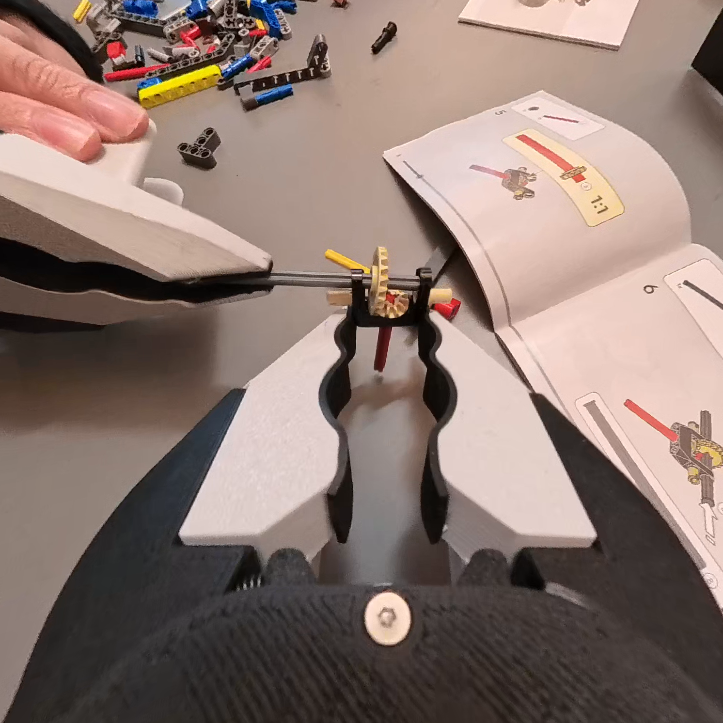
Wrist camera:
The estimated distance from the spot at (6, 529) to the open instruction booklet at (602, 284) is 27.9 centimeters.
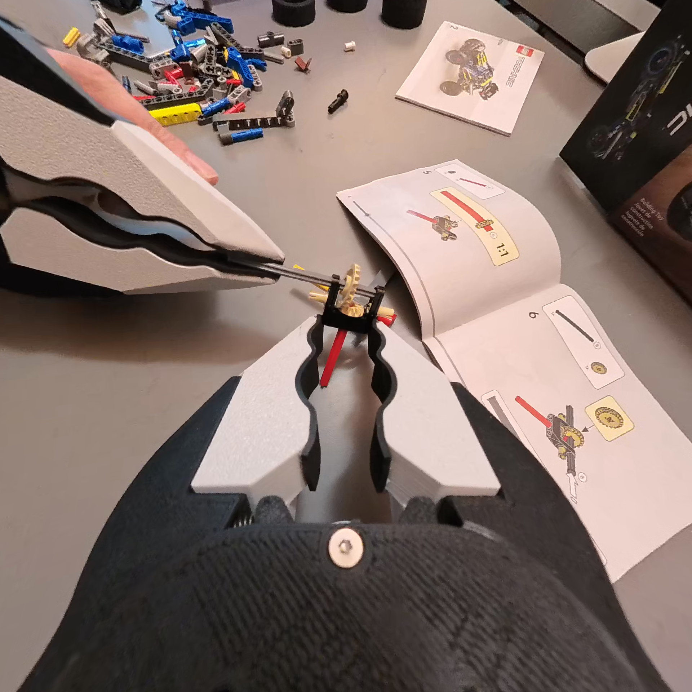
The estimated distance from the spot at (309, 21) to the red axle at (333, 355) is 36.1 centimeters.
